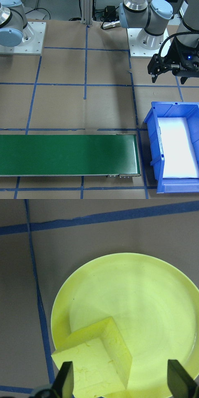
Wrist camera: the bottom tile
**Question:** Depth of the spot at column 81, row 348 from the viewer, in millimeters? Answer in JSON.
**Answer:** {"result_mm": 186}

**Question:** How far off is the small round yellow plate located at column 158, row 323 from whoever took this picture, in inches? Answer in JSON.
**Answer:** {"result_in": 8.8}

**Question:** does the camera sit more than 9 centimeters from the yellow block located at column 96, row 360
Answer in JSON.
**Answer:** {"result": true}

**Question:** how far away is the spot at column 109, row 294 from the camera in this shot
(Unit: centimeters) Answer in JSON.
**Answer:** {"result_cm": 23.1}

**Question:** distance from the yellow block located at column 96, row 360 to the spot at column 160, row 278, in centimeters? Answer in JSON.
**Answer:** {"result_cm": 11.1}

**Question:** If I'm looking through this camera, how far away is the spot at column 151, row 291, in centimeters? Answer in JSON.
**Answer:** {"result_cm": 21.8}

